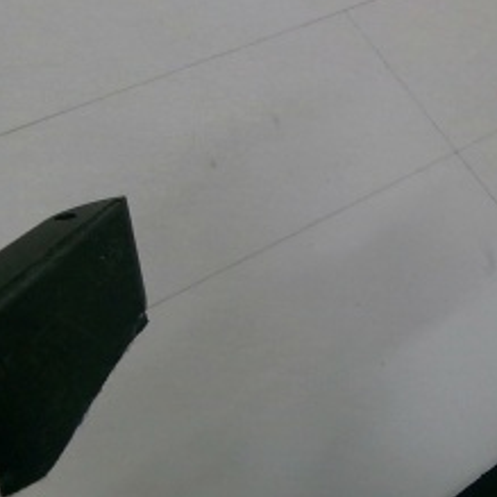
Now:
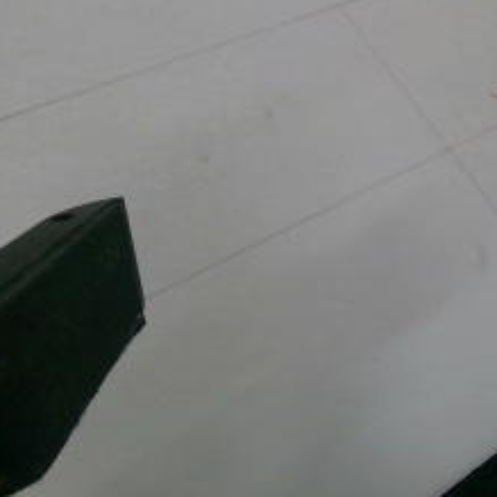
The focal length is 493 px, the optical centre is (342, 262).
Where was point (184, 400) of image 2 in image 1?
[194, 404]
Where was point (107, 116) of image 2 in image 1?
[117, 124]
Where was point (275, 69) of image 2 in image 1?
[282, 74]
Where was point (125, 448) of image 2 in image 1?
[136, 451]
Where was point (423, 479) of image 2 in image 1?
[432, 483]
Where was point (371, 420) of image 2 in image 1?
[379, 424]
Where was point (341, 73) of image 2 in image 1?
[348, 77]
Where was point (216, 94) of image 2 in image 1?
[224, 100]
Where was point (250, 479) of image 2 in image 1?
[259, 483]
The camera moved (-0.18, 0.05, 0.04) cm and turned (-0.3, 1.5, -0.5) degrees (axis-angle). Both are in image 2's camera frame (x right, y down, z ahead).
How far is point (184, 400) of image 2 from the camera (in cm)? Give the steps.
Same point in image 1: (194, 404)
Lens distortion: small
Without the rotation = (194, 404) rotated by (0.3, -1.5, 0.5) degrees = (179, 401)
Parallax in x = 179 - 184 = -5 px, too small to triangulate
Depth by eye ~ 15.8 cm
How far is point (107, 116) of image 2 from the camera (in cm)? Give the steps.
Same point in image 1: (117, 124)
Lens distortion: small
Without the rotation = (117, 124) rotated by (0.3, -1.5, 0.5) degrees = (102, 117)
Parallax in x = 102 - 107 = -5 px, too small to triangulate
Depth by eye ~ 19.3 cm
